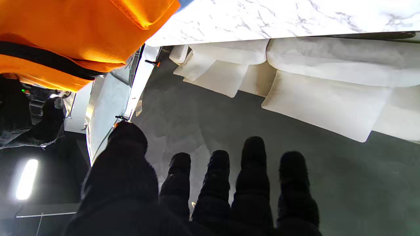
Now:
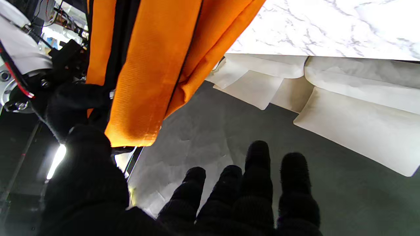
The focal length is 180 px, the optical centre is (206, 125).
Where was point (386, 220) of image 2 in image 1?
[348, 184]
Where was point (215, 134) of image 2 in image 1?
[189, 127]
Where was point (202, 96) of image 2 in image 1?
[173, 91]
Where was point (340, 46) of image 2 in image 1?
[290, 26]
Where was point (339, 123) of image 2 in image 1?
[301, 102]
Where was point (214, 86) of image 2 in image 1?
[183, 79]
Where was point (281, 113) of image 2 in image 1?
[249, 99]
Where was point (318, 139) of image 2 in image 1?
[284, 119]
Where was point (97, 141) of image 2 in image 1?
on the gripper
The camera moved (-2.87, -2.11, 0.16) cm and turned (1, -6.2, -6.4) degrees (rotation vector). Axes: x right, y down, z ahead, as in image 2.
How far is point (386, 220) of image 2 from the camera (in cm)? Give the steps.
In image 1: (348, 184)
Lens distortion: too large to triangulate
Estimated depth ≈ 40.1 cm
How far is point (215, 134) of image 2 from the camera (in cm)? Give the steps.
In image 1: (189, 127)
Lens distortion: small
With the camera's turn undone = (189, 127) rotated by (-1, 6.2, 6.4) degrees = (208, 129)
Shift in x = 208 - 215 = -7 px, too small to triangulate
Estimated depth ≈ 78.5 cm
